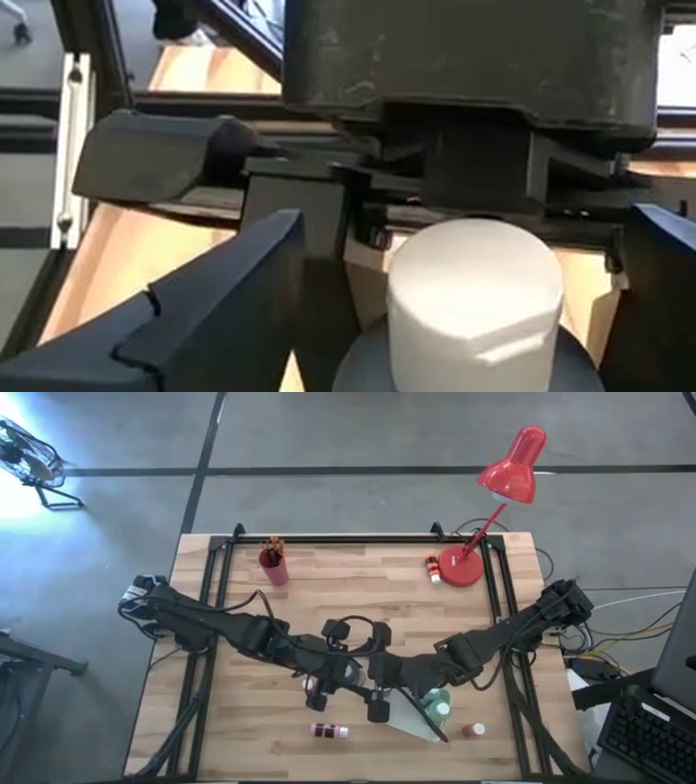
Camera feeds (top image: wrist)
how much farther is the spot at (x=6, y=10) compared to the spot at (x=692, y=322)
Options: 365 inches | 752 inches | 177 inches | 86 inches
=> 86 inches
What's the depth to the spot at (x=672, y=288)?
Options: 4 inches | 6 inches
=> 4 inches
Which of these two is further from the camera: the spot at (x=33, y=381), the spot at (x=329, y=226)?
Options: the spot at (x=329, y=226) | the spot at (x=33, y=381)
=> the spot at (x=329, y=226)
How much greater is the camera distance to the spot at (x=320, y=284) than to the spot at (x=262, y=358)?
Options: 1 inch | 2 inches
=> 1 inch
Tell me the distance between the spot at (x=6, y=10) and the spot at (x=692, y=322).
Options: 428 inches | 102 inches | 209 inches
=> 102 inches
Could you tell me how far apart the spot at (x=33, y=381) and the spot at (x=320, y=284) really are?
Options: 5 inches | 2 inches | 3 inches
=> 3 inches
